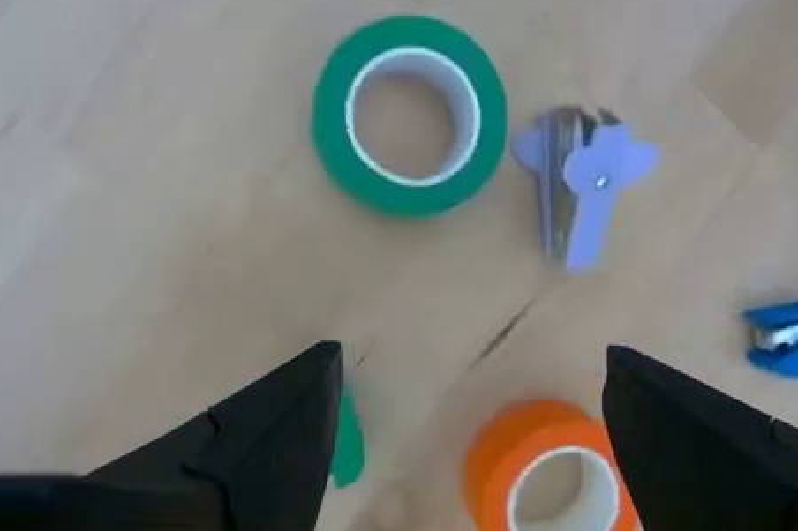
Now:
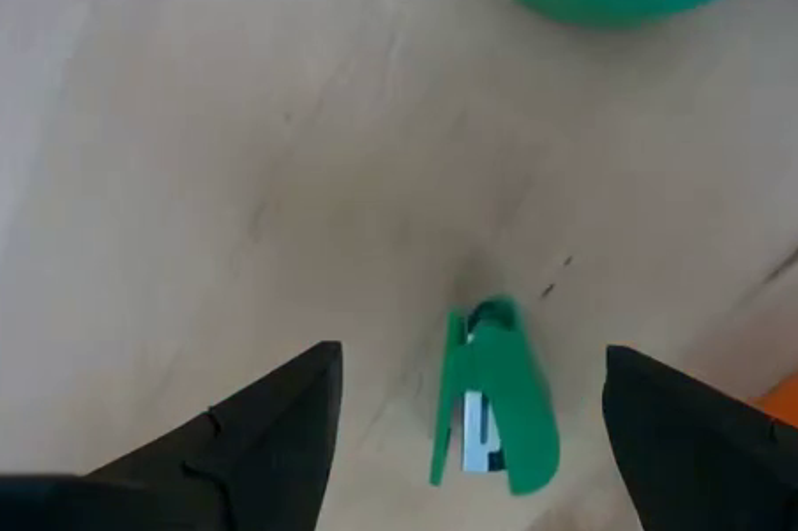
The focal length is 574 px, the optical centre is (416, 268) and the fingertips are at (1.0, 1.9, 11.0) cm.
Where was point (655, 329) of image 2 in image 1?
[423, 385]
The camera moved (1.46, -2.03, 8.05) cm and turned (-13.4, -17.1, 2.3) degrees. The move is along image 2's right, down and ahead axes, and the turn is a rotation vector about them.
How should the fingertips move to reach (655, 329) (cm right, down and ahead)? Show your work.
Same point in image 1: (423, 385)
Lens distortion: small
With the camera's turn undone = (423, 385) rotated by (13.4, 17.1, -2.3) degrees = (601, 247)
Disparity in y = 247 − 329 = -82 px
Pixels from centre = 247 − 268 = -21 px
Depth = (focal length × move down − pixels from centre × move ahead) / disparity = (574 × (-2.03) − (-21) × 8.05) / (-82) = (-1165.22 − (-169.05)) / (-82) = -996.17 / (-82) = 12.1 cm
Right of the camera = (x − centre x) × depth / focal length = (655 − 416) × 12.1 / 574 = 5.0 cm
Down from the camera = (y − centre y) × depth / focal length = (329 − 268) × 12.1 / 574 = 1.3 cm
From the fingertips = (right, down, depth) − fingertips = (5.0, 1.3, 12.1) − (1.0, 1.9, 11.0) = (4.0, -0.6, 1.1) cm
Is that point where the fingertips would close? maybe
